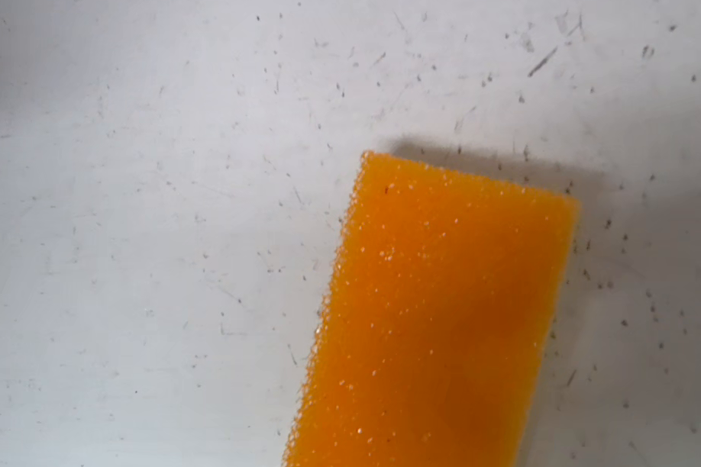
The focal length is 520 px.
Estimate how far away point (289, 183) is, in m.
0.192
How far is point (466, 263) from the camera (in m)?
0.150
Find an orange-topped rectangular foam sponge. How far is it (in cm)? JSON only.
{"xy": [453, 248], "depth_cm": 15.1}
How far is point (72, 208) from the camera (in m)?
0.222
